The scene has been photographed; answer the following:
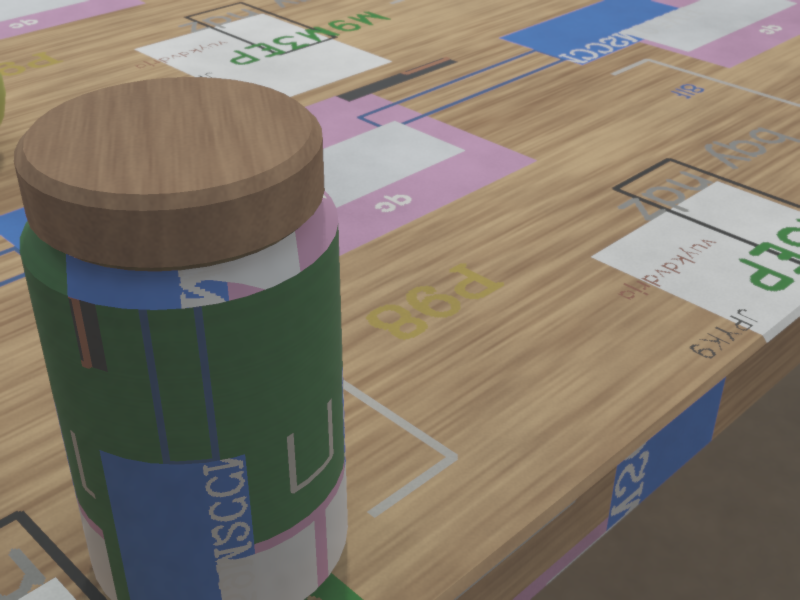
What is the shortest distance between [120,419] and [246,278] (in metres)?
0.038

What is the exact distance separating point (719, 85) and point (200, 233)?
39.7cm

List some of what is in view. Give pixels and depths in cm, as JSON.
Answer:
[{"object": "jar", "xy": [191, 334], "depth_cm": 18.0}]

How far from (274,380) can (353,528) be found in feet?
0.254

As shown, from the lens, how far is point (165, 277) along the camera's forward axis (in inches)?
7.00

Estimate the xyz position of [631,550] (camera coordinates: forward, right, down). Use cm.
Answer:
(112.3, 25.4, 27.5)

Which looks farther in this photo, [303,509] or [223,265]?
[303,509]

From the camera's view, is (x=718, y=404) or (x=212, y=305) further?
(x=718, y=404)

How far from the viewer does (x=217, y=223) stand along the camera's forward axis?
6.81 inches

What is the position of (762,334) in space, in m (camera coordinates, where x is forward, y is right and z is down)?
(0.329, 0.116, 0.011)

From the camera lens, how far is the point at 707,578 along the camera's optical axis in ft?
3.577

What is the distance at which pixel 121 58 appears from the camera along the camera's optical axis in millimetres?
533

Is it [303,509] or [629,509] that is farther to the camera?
[629,509]

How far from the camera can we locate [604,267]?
36.3cm

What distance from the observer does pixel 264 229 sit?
0.588 feet

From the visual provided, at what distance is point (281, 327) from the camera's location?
18.9cm

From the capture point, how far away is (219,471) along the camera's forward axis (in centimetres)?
19.9

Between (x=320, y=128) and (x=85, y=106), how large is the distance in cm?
4.7
